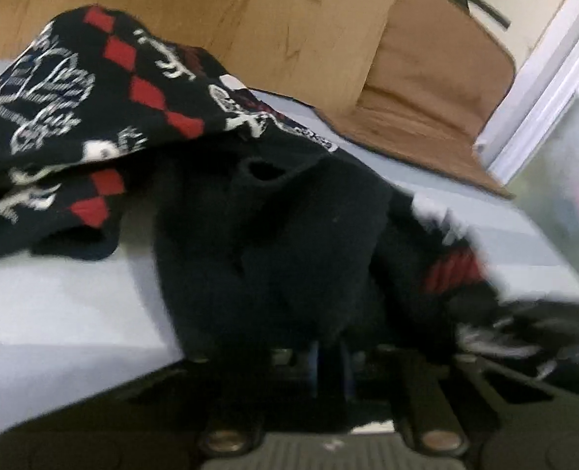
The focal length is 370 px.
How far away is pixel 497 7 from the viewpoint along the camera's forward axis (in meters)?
0.401

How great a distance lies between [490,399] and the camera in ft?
0.211

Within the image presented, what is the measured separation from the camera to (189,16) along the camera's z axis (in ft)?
1.036

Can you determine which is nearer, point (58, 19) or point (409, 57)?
point (58, 19)

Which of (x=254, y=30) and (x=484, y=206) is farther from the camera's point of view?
(x=484, y=206)

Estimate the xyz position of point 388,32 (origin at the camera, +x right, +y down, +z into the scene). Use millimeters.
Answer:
(114, -248, 392)

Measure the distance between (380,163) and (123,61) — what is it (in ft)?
1.005

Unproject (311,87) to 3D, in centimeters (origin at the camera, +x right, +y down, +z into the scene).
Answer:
(2.3, -17.4, 41.1)

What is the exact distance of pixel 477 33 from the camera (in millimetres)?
419

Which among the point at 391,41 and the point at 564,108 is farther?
the point at 564,108

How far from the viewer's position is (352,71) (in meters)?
0.412

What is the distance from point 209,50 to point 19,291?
0.304 metres

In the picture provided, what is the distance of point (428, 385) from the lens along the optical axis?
0.075 metres

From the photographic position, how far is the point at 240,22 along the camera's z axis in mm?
337

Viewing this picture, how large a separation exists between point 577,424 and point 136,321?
0.170m

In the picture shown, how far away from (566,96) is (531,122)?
8.6 centimetres

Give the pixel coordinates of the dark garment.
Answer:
(270,243)

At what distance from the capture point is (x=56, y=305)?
5.82 inches
